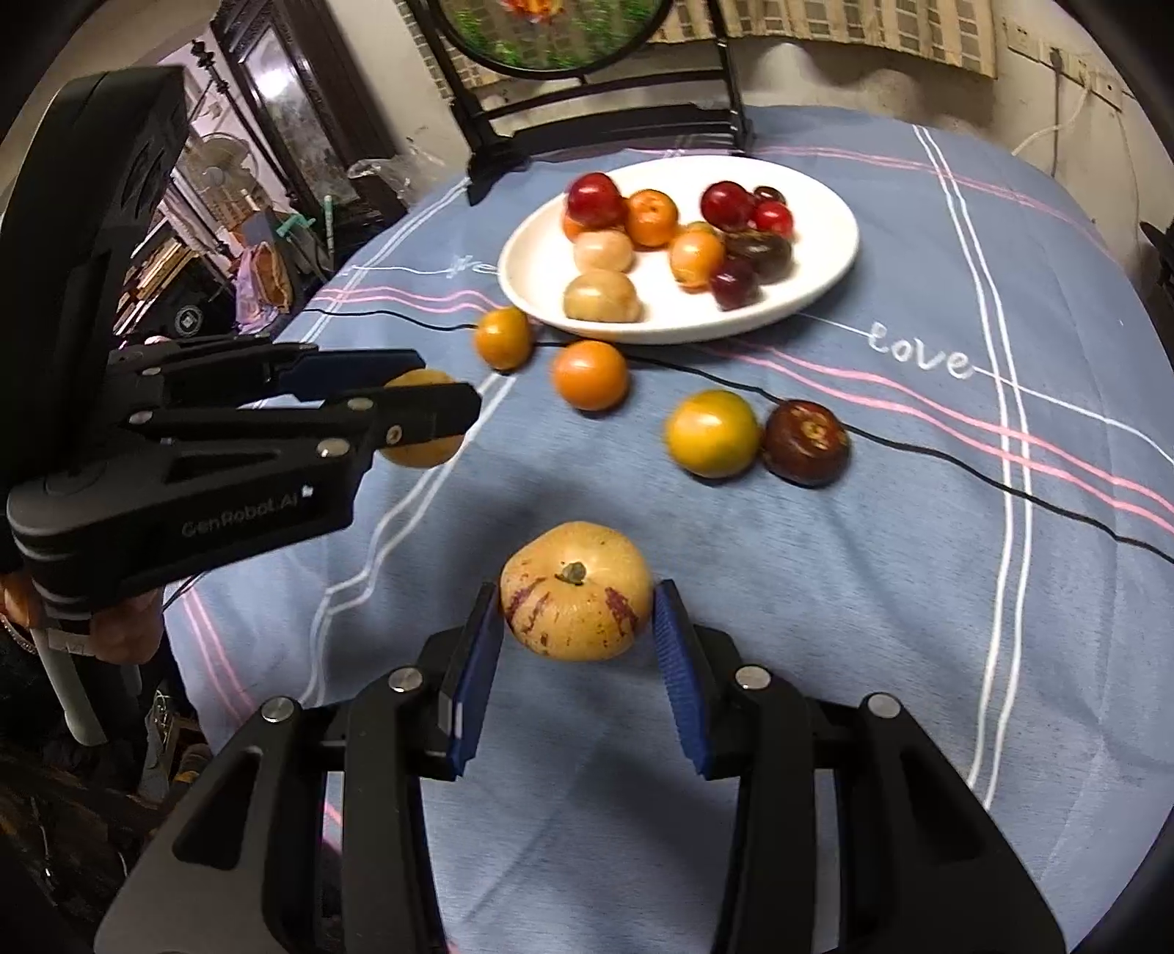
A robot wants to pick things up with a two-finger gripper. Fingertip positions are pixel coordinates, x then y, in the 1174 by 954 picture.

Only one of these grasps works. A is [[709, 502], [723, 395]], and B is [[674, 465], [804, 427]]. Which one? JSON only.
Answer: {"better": "A", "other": "too_narrow"}

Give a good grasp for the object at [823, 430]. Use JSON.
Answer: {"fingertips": [[740, 527], [754, 379]]}

